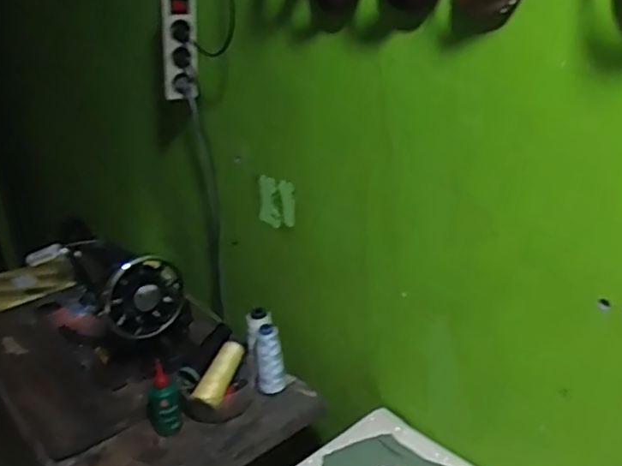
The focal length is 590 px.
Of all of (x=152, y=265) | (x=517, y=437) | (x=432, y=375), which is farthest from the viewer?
(x=152, y=265)

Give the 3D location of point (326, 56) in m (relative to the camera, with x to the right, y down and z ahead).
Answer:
(0.020, -0.225, 0.757)

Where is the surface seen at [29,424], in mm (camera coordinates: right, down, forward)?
(-429, 292, 899)

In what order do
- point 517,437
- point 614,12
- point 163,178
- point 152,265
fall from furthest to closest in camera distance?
point 163,178 → point 152,265 → point 517,437 → point 614,12

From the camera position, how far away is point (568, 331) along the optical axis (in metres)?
0.626

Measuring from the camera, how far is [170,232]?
50.20 inches

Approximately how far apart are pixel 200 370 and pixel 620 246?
60.9 centimetres

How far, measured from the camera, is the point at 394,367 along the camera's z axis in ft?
2.775

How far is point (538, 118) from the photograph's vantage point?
584mm

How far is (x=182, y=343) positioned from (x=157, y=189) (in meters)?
0.363

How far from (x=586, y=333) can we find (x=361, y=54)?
1.307 feet

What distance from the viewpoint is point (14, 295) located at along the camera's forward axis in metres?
1.303

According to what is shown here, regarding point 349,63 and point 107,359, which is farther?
point 107,359

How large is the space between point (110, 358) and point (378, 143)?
58.2 cm

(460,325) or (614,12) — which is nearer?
(614,12)

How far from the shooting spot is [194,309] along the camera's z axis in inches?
41.23

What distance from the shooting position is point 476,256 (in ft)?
2.321

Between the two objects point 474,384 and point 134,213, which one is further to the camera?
point 134,213

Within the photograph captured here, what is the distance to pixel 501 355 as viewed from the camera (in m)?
0.708

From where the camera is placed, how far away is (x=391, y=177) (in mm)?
749

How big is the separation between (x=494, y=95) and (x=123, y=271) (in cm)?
57.2

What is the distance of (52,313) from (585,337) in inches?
37.62

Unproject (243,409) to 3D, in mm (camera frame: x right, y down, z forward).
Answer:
(-103, 269, 908)
